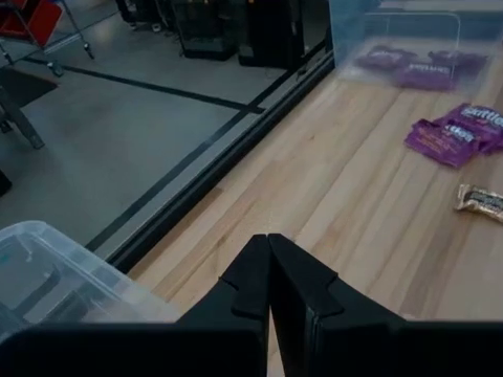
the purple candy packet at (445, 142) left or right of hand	Right.
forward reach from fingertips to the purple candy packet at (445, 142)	297 millimeters.
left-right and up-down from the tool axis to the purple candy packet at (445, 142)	Right: 240 millimeters, down: 26 millimeters.
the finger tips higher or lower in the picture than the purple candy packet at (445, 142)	Lower.
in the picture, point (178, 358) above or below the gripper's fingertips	Below.
